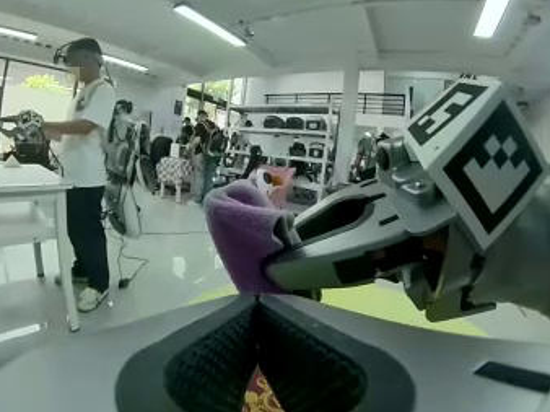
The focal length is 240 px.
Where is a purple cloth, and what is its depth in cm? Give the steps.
Position in the image: (248, 230)
Opposite edges: (214, 240), (290, 234)
Apparent span = sqrt((290 - 214)^2 + (240 - 234)^2) = 76 px
Real span: about 5.6 cm
Distance from the camera = focal length * real span / apparent span = 240 * 5.6 / 76 = 17.7 cm
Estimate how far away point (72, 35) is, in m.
3.286
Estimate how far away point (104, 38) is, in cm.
362.5
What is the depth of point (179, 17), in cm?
319.9
